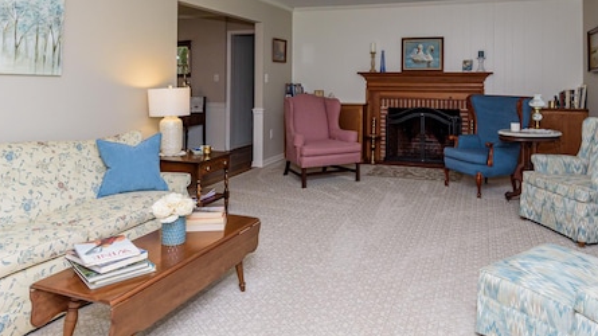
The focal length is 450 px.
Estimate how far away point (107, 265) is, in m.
1.888
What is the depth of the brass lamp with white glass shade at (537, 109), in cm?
469.9
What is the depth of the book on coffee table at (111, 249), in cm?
194.5
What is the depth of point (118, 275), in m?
1.845
